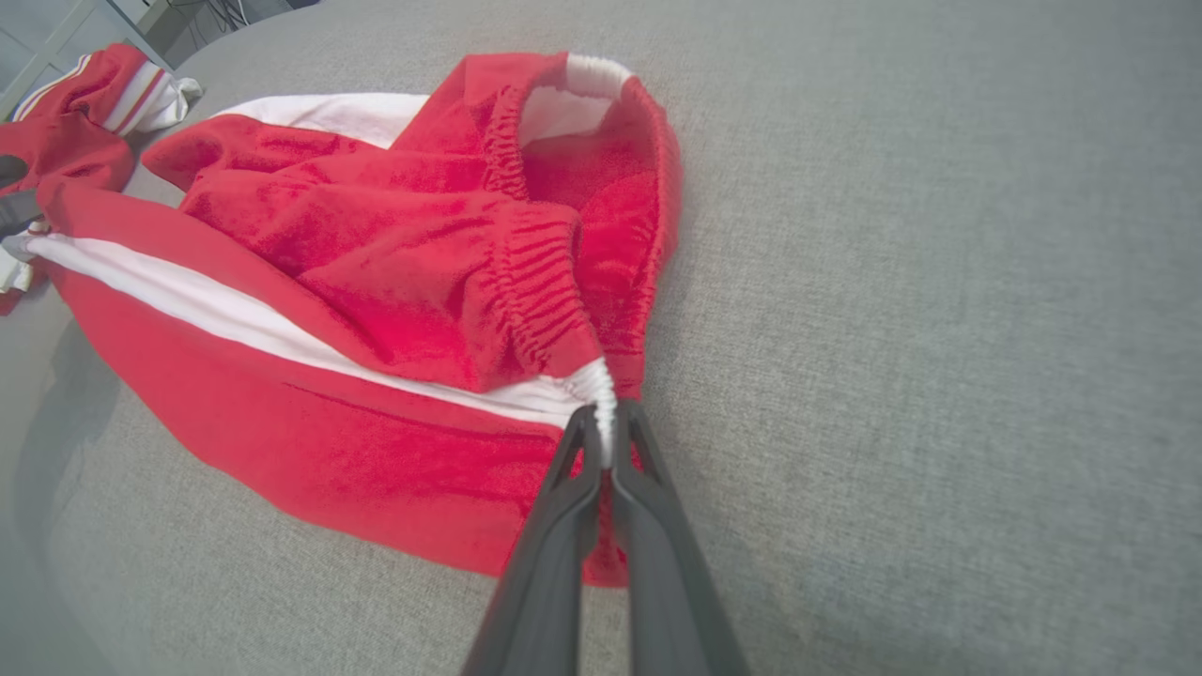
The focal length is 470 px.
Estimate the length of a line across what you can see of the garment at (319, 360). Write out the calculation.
Actual size ≈ 17.3 cm
Edge pixels: (284, 510), (382, 94)
Size in the image = √((382 − 284)² + (510 − 94)²) = 427 px
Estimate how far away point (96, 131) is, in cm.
34.2
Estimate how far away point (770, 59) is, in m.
0.183
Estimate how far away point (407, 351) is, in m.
0.142
